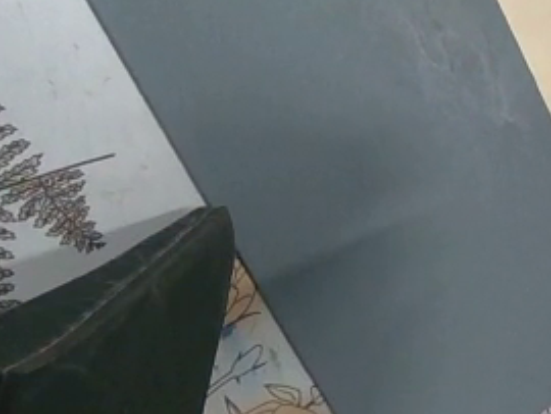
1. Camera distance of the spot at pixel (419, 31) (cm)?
The spot at pixel (419, 31) sits about 17.2 cm away.
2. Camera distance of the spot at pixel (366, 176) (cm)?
The spot at pixel (366, 176) sits about 17.2 cm away.
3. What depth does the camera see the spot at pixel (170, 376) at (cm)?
Close to 12.3 cm.
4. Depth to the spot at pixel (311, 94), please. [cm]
The spot at pixel (311, 94) sits about 16.1 cm away.
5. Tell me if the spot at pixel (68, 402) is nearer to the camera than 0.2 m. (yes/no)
Yes.
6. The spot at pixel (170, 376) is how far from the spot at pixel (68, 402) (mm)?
35 mm or so.
